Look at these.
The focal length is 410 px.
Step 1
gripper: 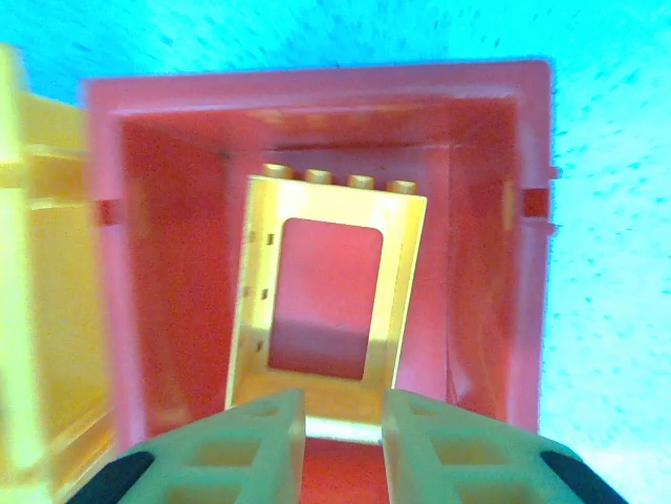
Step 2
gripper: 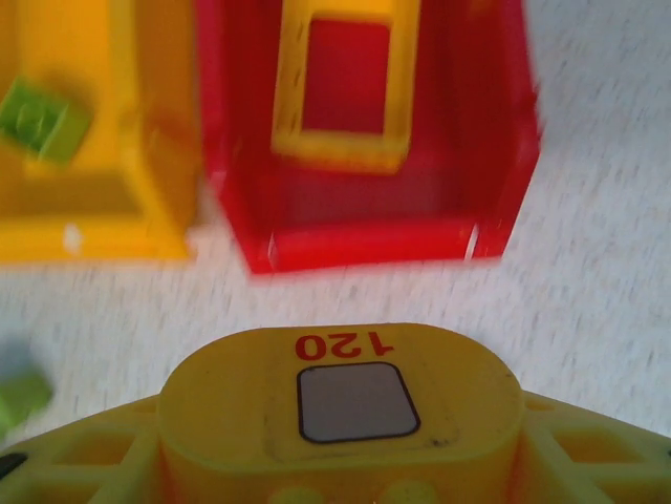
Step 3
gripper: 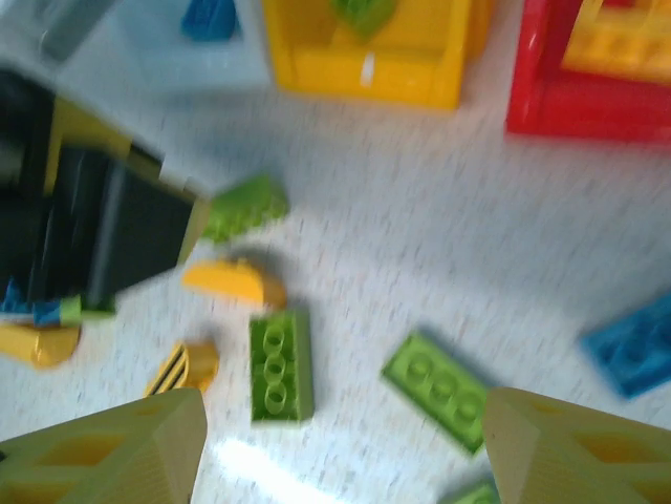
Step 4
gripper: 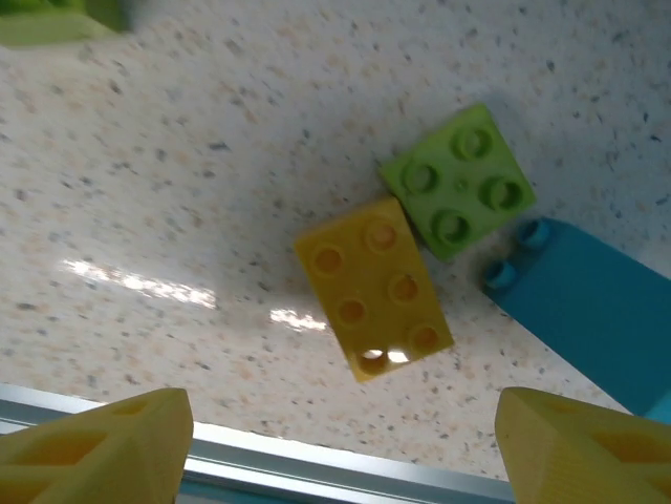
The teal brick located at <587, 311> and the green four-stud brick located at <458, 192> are 4.7 cm apart.
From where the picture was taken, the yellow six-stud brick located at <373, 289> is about 11.6 cm away.
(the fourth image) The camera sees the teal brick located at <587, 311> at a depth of 10.9 cm.
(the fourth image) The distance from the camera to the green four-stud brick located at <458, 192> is 11.1 cm.
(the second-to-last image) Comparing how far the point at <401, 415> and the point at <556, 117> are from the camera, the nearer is the point at <556, 117>.
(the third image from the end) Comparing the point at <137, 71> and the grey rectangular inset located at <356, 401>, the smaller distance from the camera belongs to the grey rectangular inset located at <356, 401>.
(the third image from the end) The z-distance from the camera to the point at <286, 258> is 18.8 cm.
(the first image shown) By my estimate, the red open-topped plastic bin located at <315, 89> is 10.2 cm from the camera.
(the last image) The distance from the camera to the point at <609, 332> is 10.4 cm.
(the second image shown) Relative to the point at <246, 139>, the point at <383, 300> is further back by 5.4 cm.
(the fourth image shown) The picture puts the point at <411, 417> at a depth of 14.9 cm.
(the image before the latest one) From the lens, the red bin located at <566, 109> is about 19.7 cm away.
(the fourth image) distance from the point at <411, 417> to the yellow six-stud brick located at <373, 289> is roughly 6.2 cm
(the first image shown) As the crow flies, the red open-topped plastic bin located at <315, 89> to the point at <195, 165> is 7.0 cm.
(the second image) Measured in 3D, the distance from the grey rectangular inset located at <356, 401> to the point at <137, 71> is 14.7 cm.
